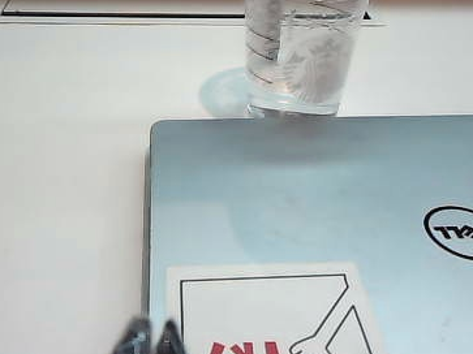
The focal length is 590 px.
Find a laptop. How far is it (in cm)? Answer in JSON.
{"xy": [411, 180], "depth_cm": 34.5}
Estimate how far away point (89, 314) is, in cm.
27.8
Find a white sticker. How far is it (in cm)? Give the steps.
Position in the image: (280, 336)
Endpoints: (185, 339), (381, 339)
Span in pixels = 381 − 185 = 196 px
Actual span ≈ 8.2 cm
Depth = focal length × actual span ÷ span in pixels = 590 × 8.2 ÷ 196 = 24.7 cm
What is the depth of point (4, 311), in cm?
27.7
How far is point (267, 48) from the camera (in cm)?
38.1
